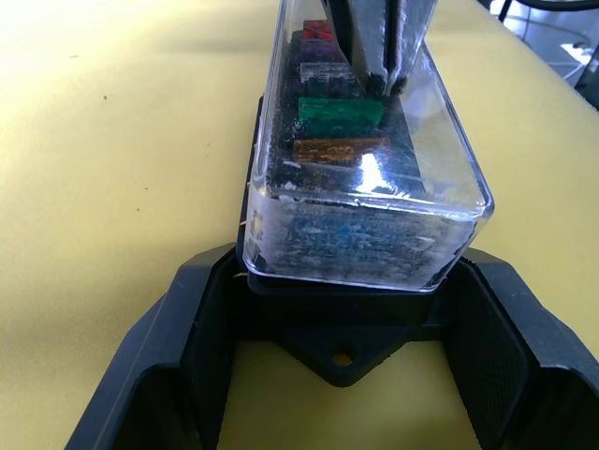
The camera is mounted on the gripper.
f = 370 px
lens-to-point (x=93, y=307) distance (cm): 9.5
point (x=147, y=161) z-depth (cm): 13.4
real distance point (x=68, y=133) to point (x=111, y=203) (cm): 5.0
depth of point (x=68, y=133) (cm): 14.6
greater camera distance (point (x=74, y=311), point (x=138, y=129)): point (x=138, y=129)
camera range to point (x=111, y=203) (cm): 12.0
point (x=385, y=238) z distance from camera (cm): 6.4
